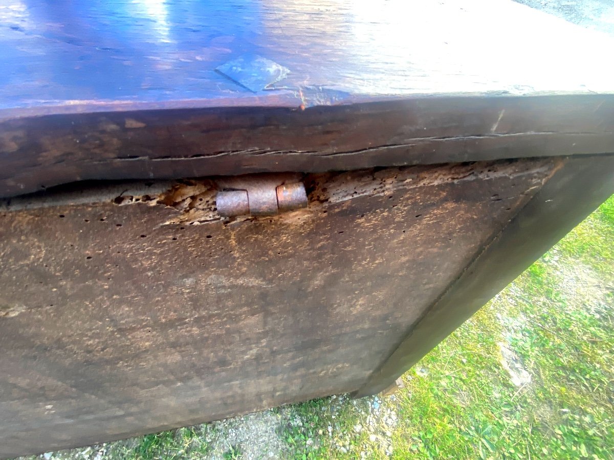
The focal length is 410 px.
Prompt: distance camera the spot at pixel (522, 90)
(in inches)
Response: 11.1 inches.

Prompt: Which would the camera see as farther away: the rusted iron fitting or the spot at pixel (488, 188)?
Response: The spot at pixel (488, 188).

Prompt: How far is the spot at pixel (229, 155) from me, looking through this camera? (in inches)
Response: 10.2 inches.

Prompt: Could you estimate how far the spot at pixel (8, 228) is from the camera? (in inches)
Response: 11.1 inches.

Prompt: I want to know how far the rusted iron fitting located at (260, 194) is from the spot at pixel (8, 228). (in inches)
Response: 6.8 inches.

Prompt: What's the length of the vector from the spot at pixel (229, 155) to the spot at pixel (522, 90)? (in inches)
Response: 8.1 inches.

